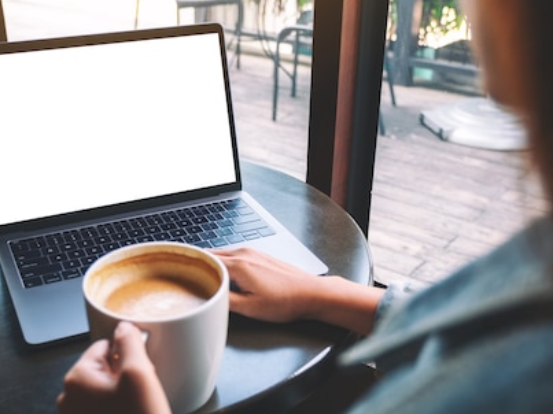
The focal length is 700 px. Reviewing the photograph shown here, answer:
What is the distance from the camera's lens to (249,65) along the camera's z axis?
3638mm

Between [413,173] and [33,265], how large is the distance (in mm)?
1912

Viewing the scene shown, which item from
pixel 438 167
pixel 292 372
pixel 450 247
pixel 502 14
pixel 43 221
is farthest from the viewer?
pixel 438 167

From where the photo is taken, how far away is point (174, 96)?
1.00 m

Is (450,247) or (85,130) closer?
(85,130)

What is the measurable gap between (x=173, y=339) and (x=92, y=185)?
455 mm

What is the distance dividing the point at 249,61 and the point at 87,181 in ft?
9.09

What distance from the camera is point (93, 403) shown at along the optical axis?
1.79ft

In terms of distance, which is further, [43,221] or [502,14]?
[43,221]

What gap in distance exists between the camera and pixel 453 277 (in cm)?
44

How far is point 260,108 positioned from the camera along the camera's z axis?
3.22m

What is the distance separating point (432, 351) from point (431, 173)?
88.6 inches

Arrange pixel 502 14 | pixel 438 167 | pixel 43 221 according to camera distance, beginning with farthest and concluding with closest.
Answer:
pixel 438 167 > pixel 43 221 > pixel 502 14

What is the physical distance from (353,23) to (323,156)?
0.27 m

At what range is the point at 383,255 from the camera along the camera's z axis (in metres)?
2.08

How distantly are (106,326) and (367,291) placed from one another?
0.35m

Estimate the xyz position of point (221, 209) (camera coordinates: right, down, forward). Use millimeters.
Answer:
(-81, 3, 1016)

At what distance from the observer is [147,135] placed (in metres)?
0.99

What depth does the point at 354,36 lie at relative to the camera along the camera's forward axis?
1.36 m

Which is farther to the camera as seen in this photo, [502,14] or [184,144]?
[184,144]

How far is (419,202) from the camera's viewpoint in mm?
2393

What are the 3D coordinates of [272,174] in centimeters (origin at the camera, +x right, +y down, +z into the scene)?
(-1, -5, 119)

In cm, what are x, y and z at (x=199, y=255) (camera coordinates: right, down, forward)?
(-7, 5, 67)
